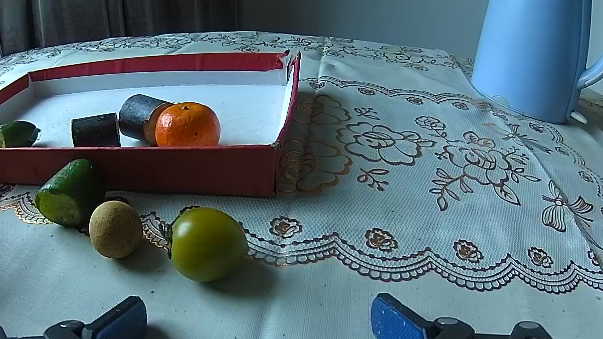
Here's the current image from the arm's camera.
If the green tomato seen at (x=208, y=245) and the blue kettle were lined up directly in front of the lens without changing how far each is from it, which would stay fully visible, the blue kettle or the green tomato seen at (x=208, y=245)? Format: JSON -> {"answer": "the green tomato"}
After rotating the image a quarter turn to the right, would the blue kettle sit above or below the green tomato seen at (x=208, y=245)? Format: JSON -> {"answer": "below"}
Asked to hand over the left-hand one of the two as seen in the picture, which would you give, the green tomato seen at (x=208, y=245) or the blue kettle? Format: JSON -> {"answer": "the green tomato"}
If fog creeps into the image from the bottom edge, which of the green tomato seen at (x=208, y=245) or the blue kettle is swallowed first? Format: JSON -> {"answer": "the green tomato"}
